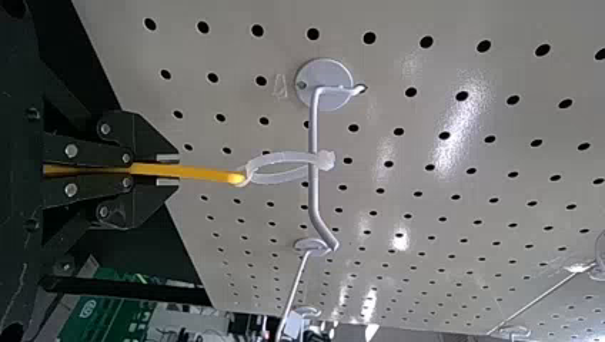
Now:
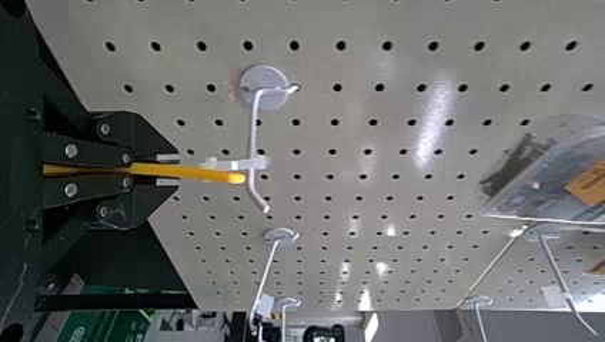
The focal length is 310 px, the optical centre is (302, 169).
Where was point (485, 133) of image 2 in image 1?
[578, 158]
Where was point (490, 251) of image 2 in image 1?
[542, 284]
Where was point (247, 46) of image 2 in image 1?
[312, 34]
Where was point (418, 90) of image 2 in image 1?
[509, 102]
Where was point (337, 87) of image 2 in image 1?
[411, 91]
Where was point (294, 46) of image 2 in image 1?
[369, 38]
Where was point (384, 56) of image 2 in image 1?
[477, 58]
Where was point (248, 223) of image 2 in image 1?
[279, 230]
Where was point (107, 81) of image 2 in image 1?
[143, 65]
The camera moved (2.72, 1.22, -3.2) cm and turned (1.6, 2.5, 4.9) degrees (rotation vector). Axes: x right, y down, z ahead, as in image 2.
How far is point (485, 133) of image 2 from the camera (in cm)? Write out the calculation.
Same point in image 1: (578, 158)
Lens distortion: small
Without the rotation = (578, 158) rotated by (-1.6, -2.5, -4.9) degrees = (553, 145)
Disparity in x = 553 - 485 = 68 px
Pixels from centre = 553 - 302 = 251 px
Depth = (focal length × move right - pixels from centre × move ahead) / disparity = (310 × 2.72 - 251 × (-3.2)) / 68 = (843.2 - (-803.2)) / 68 = 1646.4 / 68 = 24.2 cm
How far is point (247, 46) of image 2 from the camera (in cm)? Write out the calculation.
Same point in image 1: (312, 34)
Lens distortion: small
Without the rotation = (312, 34) rotated by (-1.6, -2.5, -4.9) degrees = (287, 44)
Disparity in x = 287 - 247 = 40 px
Pixels from centre = 287 - 302 = -15 px
Depth = (focal length × move right - pixels from centre × move ahead) / disparity = (310 × 2.72 - (-15) × (-3.2)) / 40 = (843.2 - 48) / 40 = 795.2 / 40 = 19.9 cm
